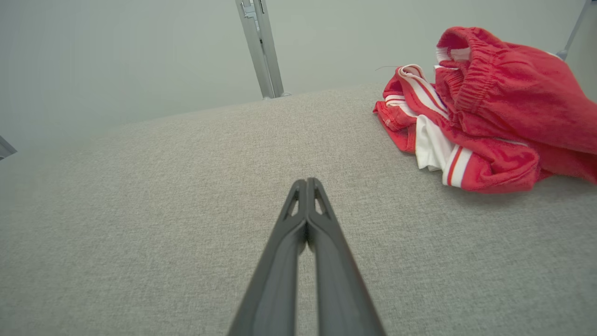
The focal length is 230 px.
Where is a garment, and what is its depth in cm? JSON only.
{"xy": [485, 112], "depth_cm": 16.7}
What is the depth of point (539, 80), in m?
0.14
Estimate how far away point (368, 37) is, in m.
0.64
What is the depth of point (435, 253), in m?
0.16
